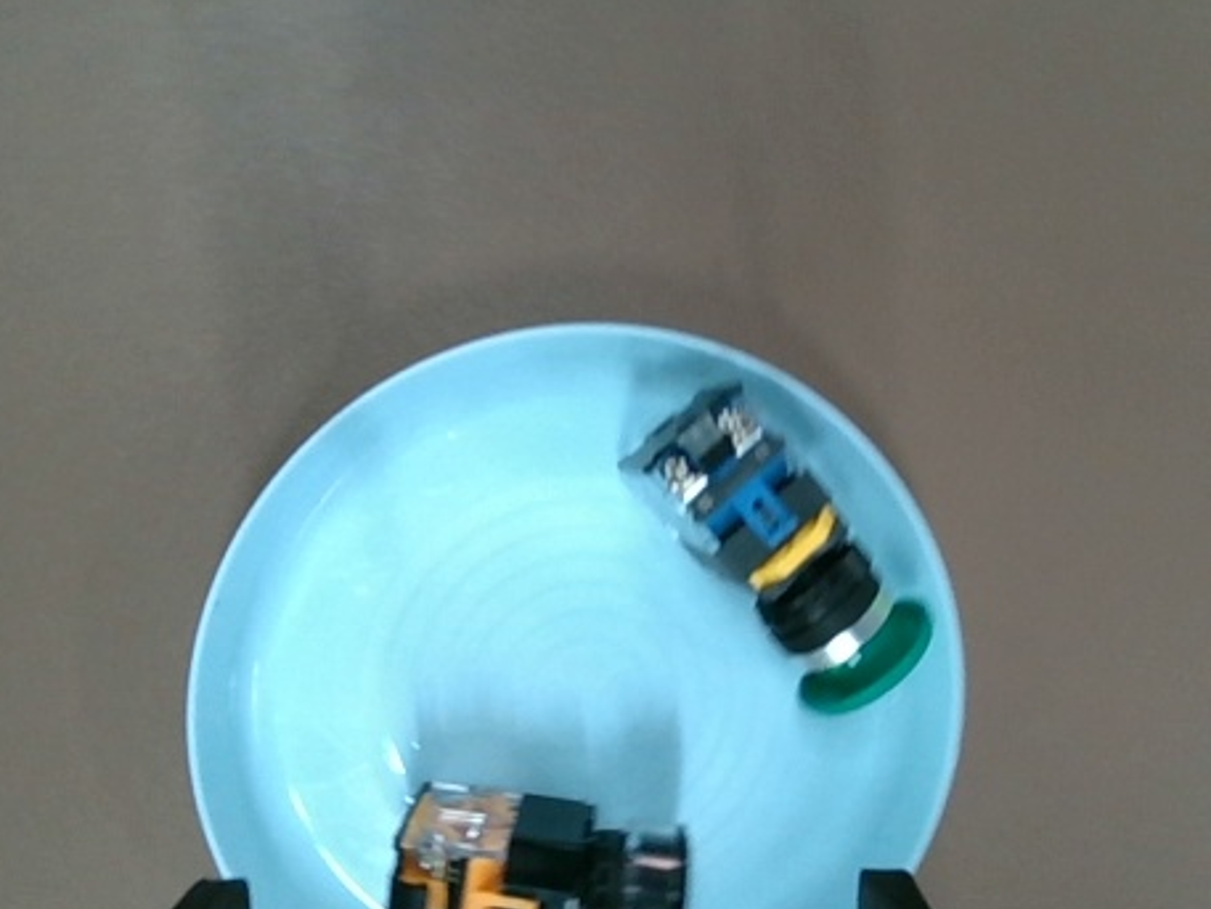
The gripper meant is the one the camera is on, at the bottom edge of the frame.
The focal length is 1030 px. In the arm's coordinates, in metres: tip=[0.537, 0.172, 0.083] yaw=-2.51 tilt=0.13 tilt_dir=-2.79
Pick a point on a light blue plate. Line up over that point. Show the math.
Light blue plate: pixel (449, 602)
Spot straight below the gripper: (535, 710)
Offset right in the picture ≈ -0.020 m
Offset up in the picture ≈ 0.029 m
Picture right, in the arm's axes = (cos(yaw), sin(yaw)) = (cos(-2.51), sin(-2.51)) = (-0.807, -0.590)
Picture up, in the arm's axes = (-sin(yaw), cos(yaw)) = (0.590, -0.807)
Move = offset right × picture right + offset up × picture up = -0.020 × (-0.807, -0.590) + 0.029 × (0.590, -0.807) = (0.033, -0.012) m
Target = tip + move = (0.537, 0.172) + (0.033, -0.012) = (0.570, 0.160) m
Length of the move = √(0.033² + (-0.012)²) = 0.035 m
Lined up before the move (within 0.02 m)? 0.035 ≥ 0.02, so no
